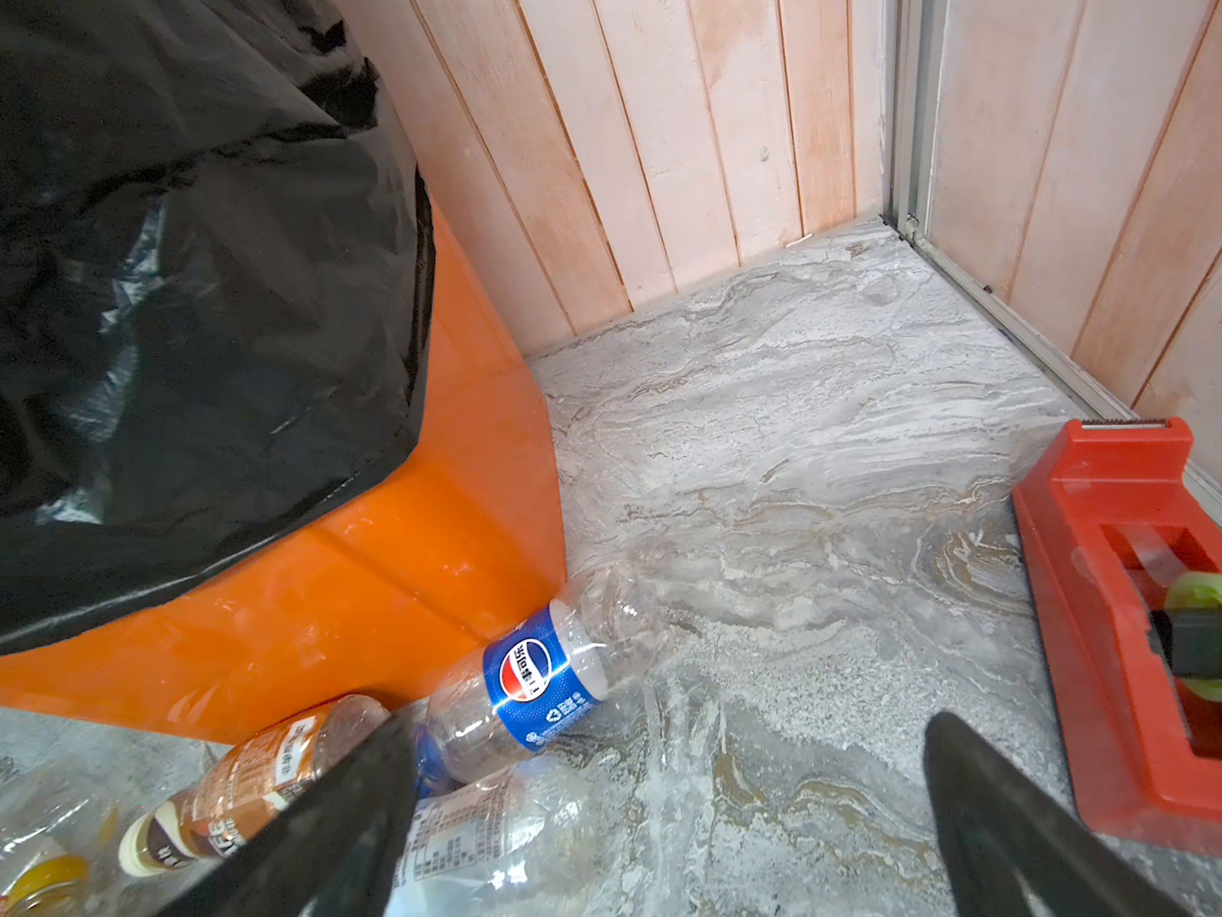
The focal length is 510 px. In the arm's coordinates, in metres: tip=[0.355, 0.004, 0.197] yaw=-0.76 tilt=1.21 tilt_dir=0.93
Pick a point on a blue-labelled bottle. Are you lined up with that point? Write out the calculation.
Blue-labelled bottle: at (538, 679)
Going straight down, the gripper lands at: (790, 850)
Offset right in the image ~ -0.104 m
Offset up in the image ~ 0.063 m
Image right, in the arm's axes = (cos(yaw), sin(yaw)) = (cos(-0.76), sin(-0.76)) = (0.725, -0.689)
Image up, in the arm's axes = (-sin(yaw), cos(yaw)) = (0.689, 0.725)
Move = offset right * image right + offset up * image up = -0.104 * (0.725, -0.689) + 0.063 * (0.689, 0.725) = (-0.032, 0.117) m
New position = tip + move = (0.355, 0.004) + (-0.032, 0.117) = (0.323, 0.121) m
Length of the move = sqrt((-0.032)**2 + 0.117**2) = 0.121 m
Lined up (within 0.02 m)? 0.121 >= 0.02, so no
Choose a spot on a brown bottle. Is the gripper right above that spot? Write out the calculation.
Brown bottle: at (211, 816)
Going straight down, the gripper lands at: (790, 850)
Offset right in the image ~ -0.279 m
Offset up in the image ~ 0.018 m
Image right, in the arm's axes = (cos(yaw), sin(yaw)) = (cos(-0.76), sin(-0.76)) = (0.725, -0.689)
Image up, in the arm's axes = (-sin(yaw), cos(yaw)) = (0.689, 0.725)
Move = offset right * image right + offset up * image up = -0.279 * (0.725, -0.689) + 0.018 * (0.689, 0.725) = (-0.190, 0.205) m
New position = tip + move = (0.355, 0.004) + (-0.190, 0.205) = (0.165, 0.209) m
Length of the move = sqrt((-0.190)**2 + 0.205**2) = 0.280 m
Lined up (within 0.02 m)? 0.280 >= 0.02, so no
